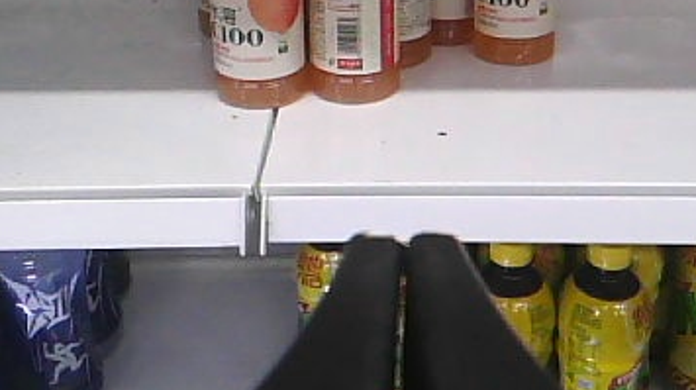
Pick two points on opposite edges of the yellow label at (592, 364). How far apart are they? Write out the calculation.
Real size ≈ 5.8 cm
Edges: (558, 361), (640, 369)
Size in pixels = √((640 - 558)² + (369 - 361)²) = 82 px
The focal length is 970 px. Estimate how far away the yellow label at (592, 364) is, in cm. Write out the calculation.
Distance = focal length × real size / size in pixels = 970 × 5.8 / 82 = 68.6 cm
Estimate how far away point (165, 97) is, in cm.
67.9
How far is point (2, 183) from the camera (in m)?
0.570
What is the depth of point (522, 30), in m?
0.718
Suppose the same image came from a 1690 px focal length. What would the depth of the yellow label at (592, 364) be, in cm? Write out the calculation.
Distance = focal length × real size / size in pixels = 1690 × 5.8 / 82 = 119.5 cm
